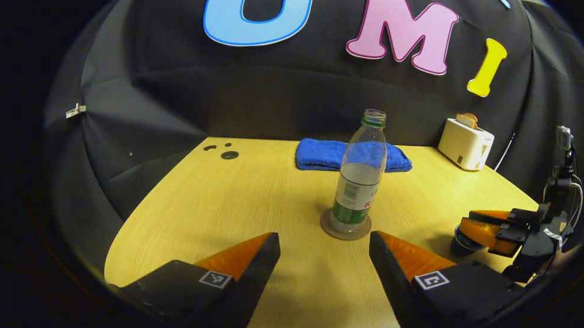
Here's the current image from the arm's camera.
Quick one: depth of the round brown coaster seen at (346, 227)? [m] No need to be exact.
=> 0.27 m
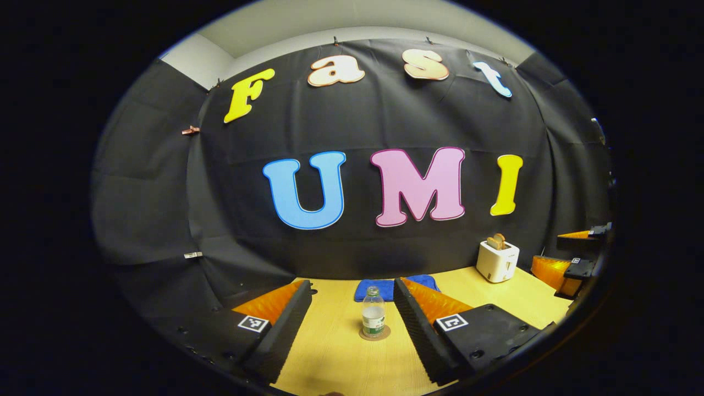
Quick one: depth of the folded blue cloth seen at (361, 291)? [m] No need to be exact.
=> 0.59 m
